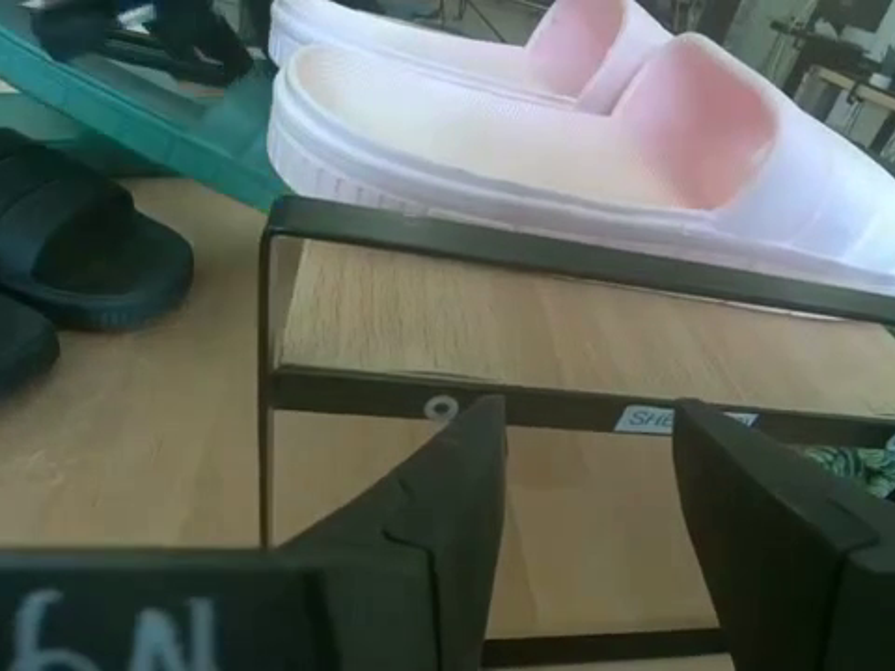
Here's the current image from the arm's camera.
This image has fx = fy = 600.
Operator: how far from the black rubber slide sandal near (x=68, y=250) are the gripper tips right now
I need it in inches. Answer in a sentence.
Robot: The gap is 12.6 inches.
